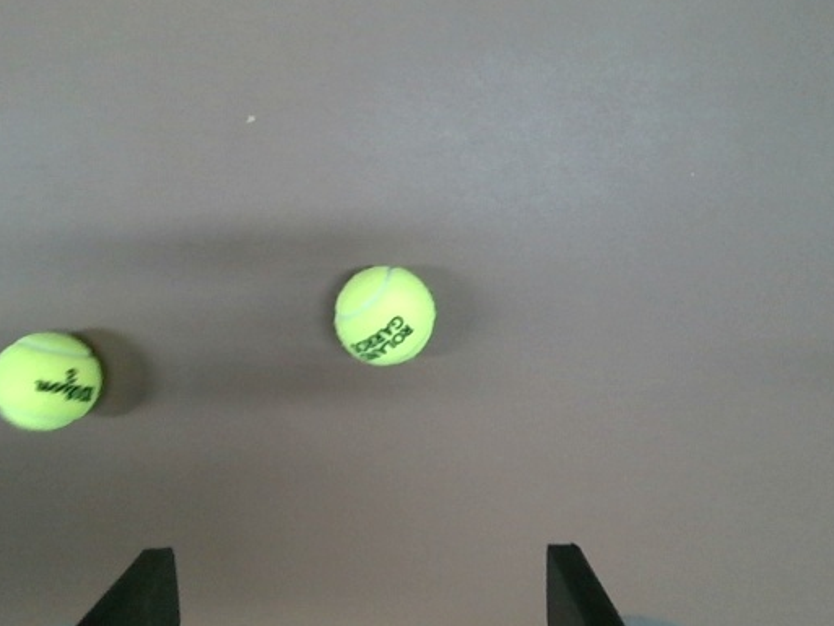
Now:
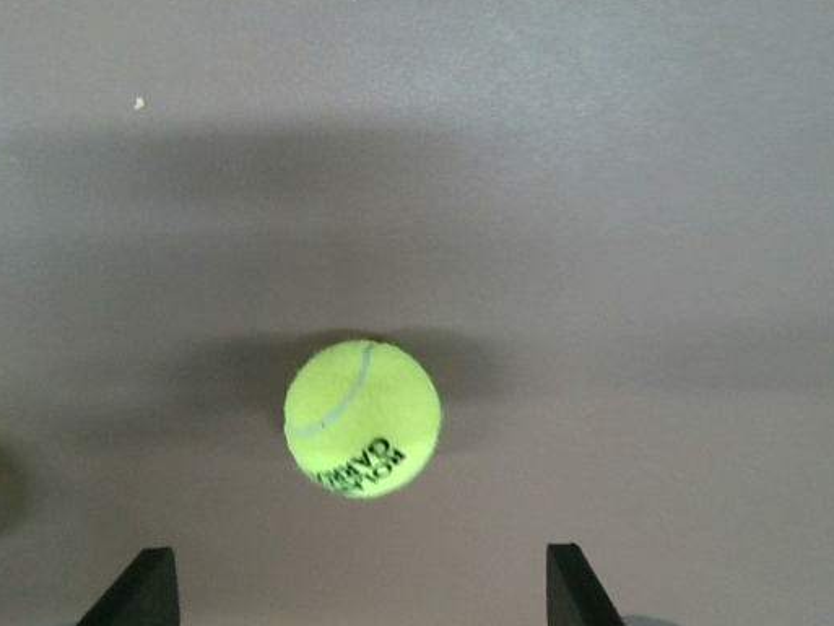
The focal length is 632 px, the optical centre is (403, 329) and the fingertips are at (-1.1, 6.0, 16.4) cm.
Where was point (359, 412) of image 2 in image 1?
[384, 302]
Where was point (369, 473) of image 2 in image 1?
[390, 340]
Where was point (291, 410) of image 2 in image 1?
[341, 304]
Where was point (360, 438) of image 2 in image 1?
[384, 315]
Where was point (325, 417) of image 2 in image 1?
[363, 305]
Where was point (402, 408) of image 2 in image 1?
[412, 300]
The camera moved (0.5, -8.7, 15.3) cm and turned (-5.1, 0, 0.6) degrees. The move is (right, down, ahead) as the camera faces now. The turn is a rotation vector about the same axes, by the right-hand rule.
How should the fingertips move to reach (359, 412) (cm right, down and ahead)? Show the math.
In image 1: (384, 302)
Lens distortion: small
Without the rotation = (384, 302) rotated by (5.1, 0, -0.6) degrees = (383, 245)
Disparity in y = 245 - 412 = -167 px
Pixels from centre = 245 - 329 = -84 px
Depth = (focal length × move down - pixels from centre × move ahead) / disparity = (632 × (-8.7) - (-84) × 15.3) / (-167) = (-5498.4 - (-1285.2)) / (-167) = -4213.2 / (-167) = 25.2 cm
Right of the camera = (x - centre x) × depth / focal length = (359 - 403) × 25.2 / 632 = -1.8 cm
Down from the camera = (y - centre y) × depth / focal length = (412 - 329) × 25.2 / 632 = 3.3 cm
From the fingertips = (right, down, depth) - fingertips = (-1.8, 3.3, 25.2) - (-1.1, 6.0, 16.4) = (-0.7, -2.7, 8.8) cm
Between the fingers? no
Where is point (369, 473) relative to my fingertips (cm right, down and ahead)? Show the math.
In image 1: (390, 340)
Lens distortion: small
Without the rotation = (390, 340) rotated by (5.1, 0, -0.6) degrees = (390, 284)
Disparity in y = 284 - 473 = -189 px
Pixels from centre = 284 - 329 = -45 px
Depth = (focal length × move down - pixels from centre × move ahead) / disparity = (632 × (-8.7) - (-45) × 15.3) / (-189) = (-5498.4 - (-688.5)) / (-189) = -4809.9 / (-189) = 25.4 cm
Right of the camera = (x - centre x) × depth / focal length = (369 - 403) × 25.4 / 632 = -1.4 cm
Down from the camera = (y - centre y) × depth / focal length = (473 - 329) × 25.4 / 632 = 5.8 cm
From the fingertips = (right, down, depth) - fingertips = (-1.4, 5.8, 25.4) - (-1.1, 6.0, 16.4) = (-0.3, -0.2, 9.0) cm
Between the fingers? no
